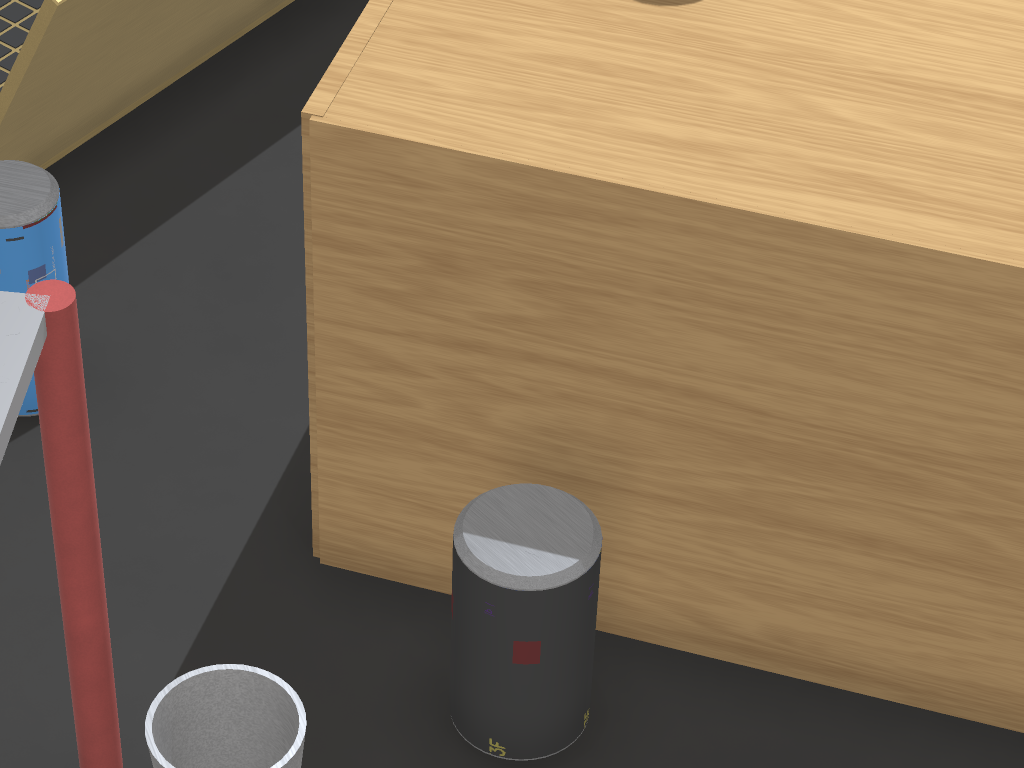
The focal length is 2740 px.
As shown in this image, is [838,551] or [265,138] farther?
[265,138]

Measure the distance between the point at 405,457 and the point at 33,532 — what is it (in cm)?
20.8

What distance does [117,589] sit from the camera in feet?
4.402

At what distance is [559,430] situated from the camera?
1.252m

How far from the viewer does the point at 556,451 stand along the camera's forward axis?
49.66 inches

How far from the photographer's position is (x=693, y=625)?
1.309 meters

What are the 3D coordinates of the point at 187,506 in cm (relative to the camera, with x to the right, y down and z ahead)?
(-16.4, 6.2, 138.6)

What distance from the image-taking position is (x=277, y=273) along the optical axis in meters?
1.525

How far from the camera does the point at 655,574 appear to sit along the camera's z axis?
4.247ft

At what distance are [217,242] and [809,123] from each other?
0.465 m

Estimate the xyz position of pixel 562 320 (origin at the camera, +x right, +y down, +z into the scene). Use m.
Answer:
(0.022, -0.028, 1.208)

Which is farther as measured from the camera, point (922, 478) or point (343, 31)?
point (343, 31)

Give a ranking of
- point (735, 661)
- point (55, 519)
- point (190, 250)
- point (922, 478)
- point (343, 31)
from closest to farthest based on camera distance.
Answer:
point (55, 519) → point (922, 478) → point (735, 661) → point (190, 250) → point (343, 31)

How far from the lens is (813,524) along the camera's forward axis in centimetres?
124.3

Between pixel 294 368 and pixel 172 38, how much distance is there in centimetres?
23.5

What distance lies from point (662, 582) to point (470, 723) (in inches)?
4.55

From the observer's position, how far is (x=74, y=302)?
104.6cm

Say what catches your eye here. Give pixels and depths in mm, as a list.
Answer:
- can [523,620]: 1200 mm
